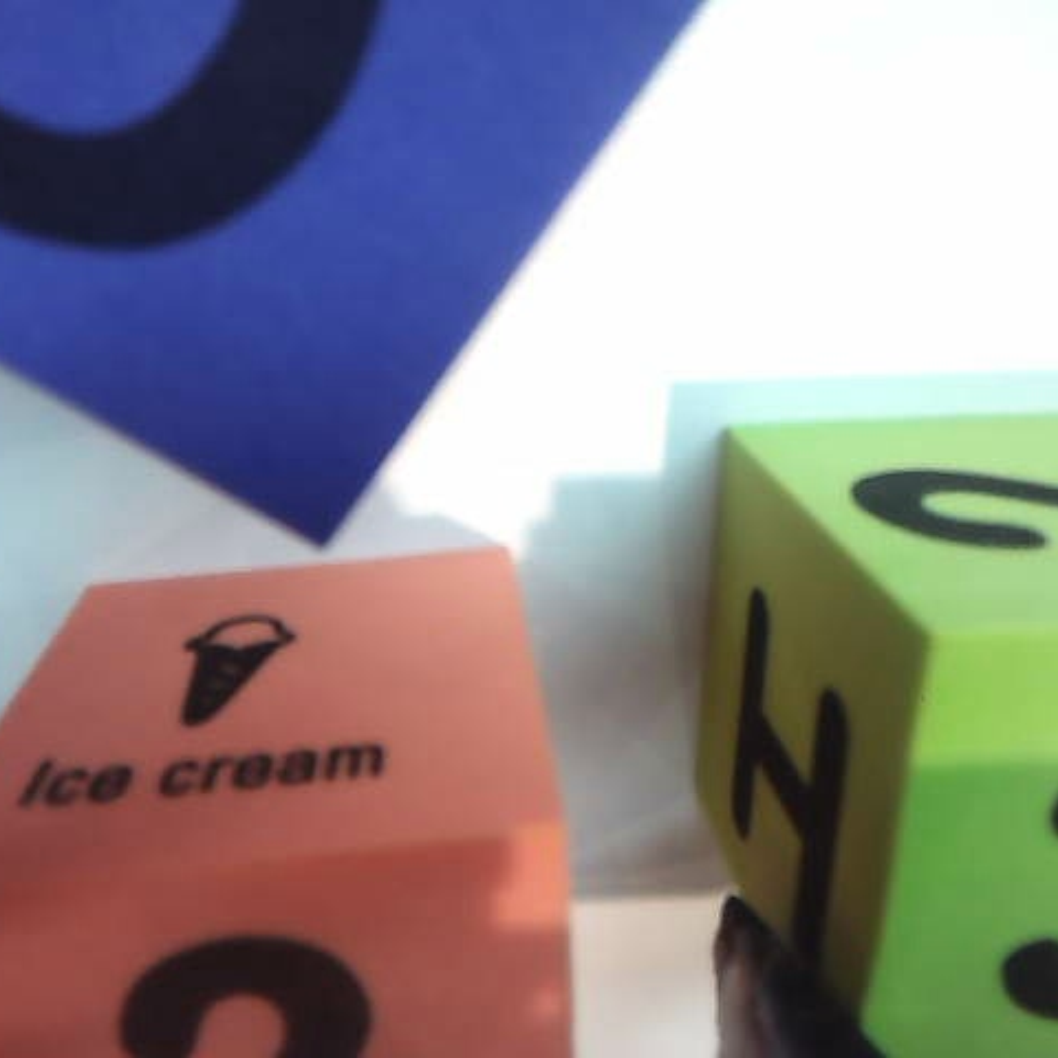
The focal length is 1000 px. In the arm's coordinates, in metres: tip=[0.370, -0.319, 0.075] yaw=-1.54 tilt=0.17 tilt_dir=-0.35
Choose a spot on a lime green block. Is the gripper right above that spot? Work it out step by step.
Lime green block: pixel (951, 728)
Going straight down, the gripper lands at: (393, 735)
Offset right in the picture: about 0.041 m
Offset up in the picture: about 0.031 m
Picture right, in the arm's axes = (cos(yaw), sin(yaw)) = (cos(-1.54), sin(-1.54)) = (0.031, -1.000)
Picture up, in the arm's axes = (-sin(yaw), cos(yaw)) = (1.000, 0.031)
Move = offset right * picture right + offset up * picture up = 0.041 * (0.031, -1.000) + 0.031 * (1.000, 0.031) = (0.032, -0.040) m
Target = tip + move = (0.370, -0.319) + (0.032, -0.040) = (0.402, -0.359) m
Length of the move = sqrt(0.032^2 + (-0.040)^2) = 0.051 m
Lined up (within 0.02 m)? 0.051 >= 0.02, so no
